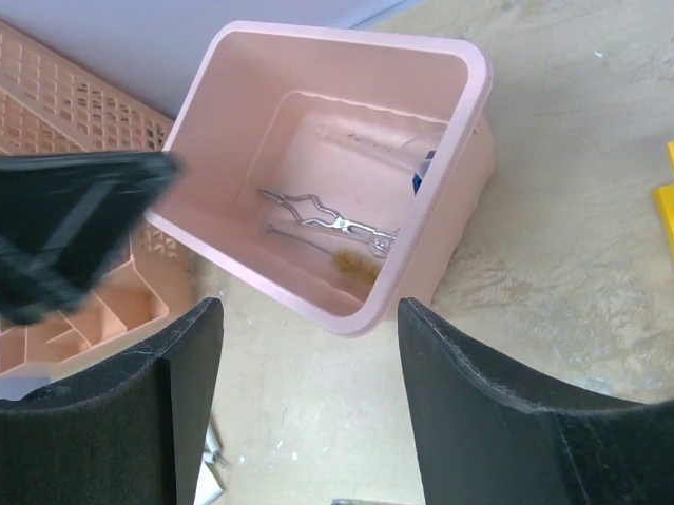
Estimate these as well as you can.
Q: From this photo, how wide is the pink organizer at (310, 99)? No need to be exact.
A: Approx. 29cm.
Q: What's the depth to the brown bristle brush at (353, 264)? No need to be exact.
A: Approx. 47cm.
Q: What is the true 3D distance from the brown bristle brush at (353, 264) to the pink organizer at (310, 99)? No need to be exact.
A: Approx. 20cm.
